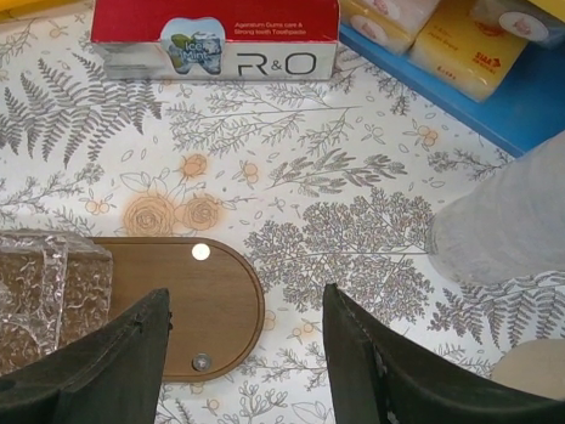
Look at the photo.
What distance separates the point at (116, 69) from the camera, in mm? 377 millimetres.
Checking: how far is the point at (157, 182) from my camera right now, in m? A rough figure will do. 0.38 metres.
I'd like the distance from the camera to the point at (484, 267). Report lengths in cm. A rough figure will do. 30 centimetres.
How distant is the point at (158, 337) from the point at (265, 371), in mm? 233 millimetres.
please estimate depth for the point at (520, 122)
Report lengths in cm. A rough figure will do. 38 centimetres.
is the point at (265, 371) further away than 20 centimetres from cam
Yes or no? Yes.
